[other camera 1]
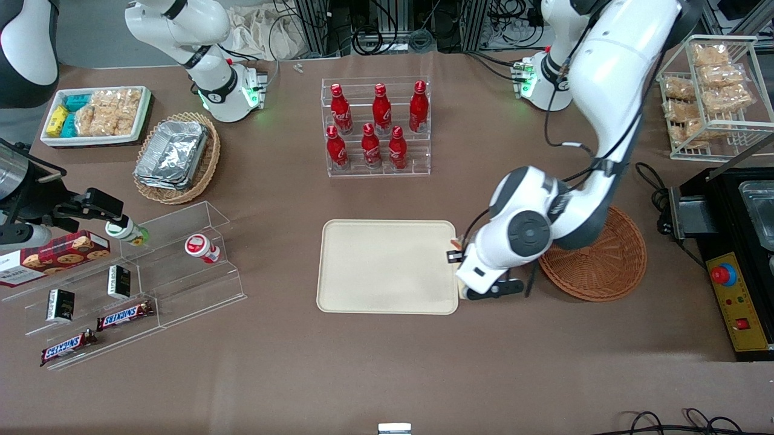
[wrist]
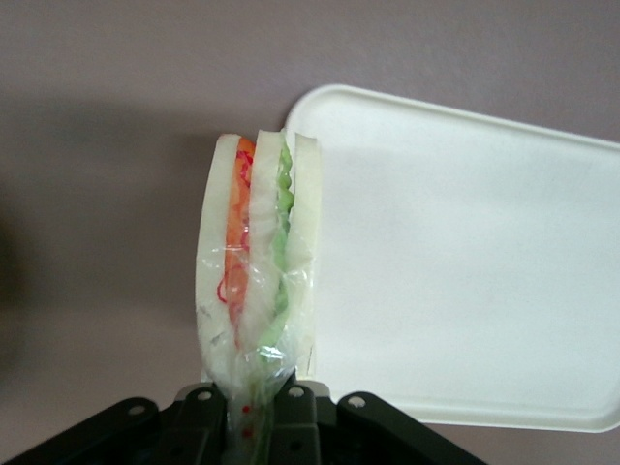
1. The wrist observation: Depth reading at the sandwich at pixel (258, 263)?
0.146m
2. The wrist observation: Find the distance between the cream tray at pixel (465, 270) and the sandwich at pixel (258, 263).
0.222m
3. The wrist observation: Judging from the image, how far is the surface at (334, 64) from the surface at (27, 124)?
0.202m
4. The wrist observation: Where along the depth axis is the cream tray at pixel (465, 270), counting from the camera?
0.311m
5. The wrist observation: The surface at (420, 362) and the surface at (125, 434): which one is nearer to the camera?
the surface at (125, 434)
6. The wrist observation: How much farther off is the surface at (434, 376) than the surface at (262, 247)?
0.195m
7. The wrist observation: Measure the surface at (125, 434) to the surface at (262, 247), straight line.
0.075m
